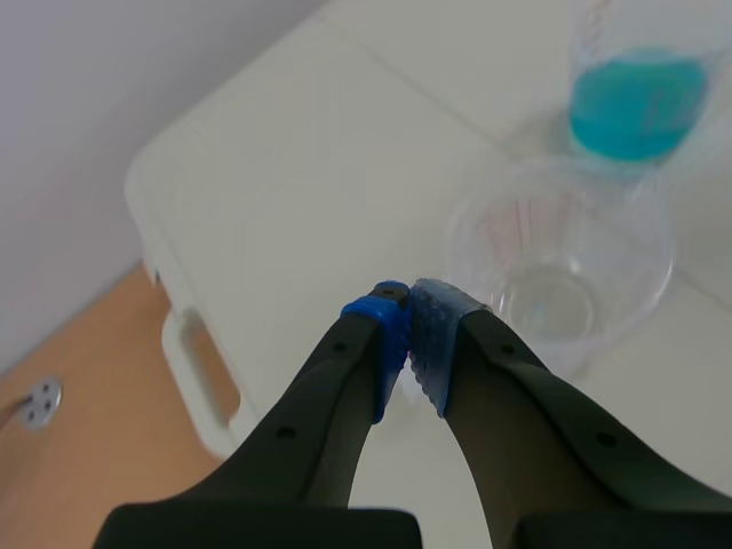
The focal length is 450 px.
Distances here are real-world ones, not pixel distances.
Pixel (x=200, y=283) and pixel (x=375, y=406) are twenty-seven centimetres apart.
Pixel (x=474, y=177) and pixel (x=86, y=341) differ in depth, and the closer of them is pixel (x=474, y=177).
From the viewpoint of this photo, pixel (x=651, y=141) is twenty-seven centimetres away.
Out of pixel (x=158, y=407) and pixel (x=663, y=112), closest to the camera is pixel (x=663, y=112).
